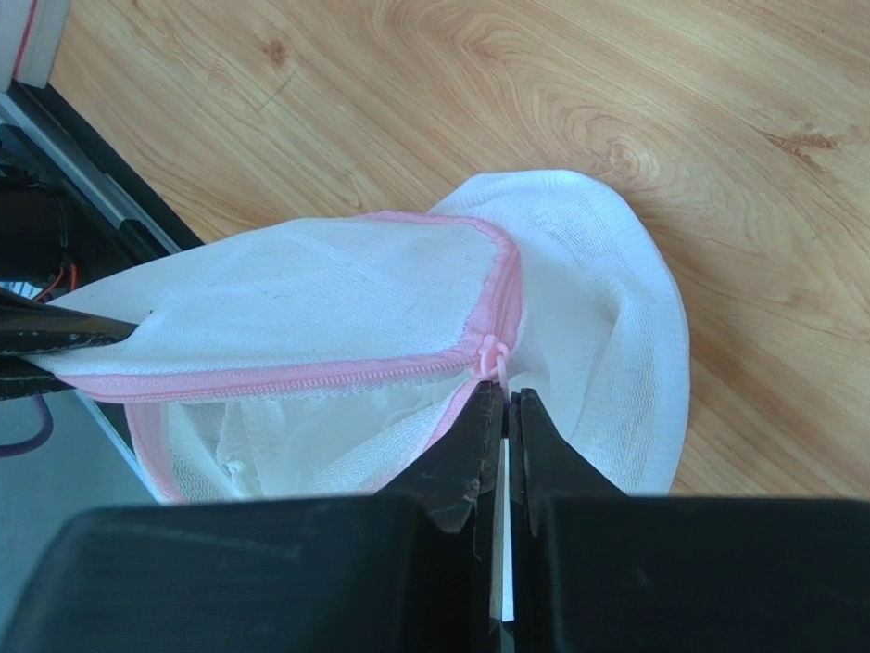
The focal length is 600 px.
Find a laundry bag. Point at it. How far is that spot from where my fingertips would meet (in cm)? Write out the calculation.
Where the fingertips would meet: pixel (510, 401), depth ≈ 14.9 cm
Laundry bag: pixel (329, 326), depth ≈ 15.2 cm
Ahead = object depth - fingertip depth = 15.2 - 14.9 = 0.3 cm
Right of the fingertips ≈ -4.6 cm
Down from the fingertips ≈ -1.9 cm
Straight-line distance = sqrt(ahead^2 + right^2 + down^2) = sqrt(0.3^2 + (-4.6)^2 + (-1.9)^2) = 5.0 cm
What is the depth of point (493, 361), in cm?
13.9
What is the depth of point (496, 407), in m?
0.12
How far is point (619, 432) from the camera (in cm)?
19.8
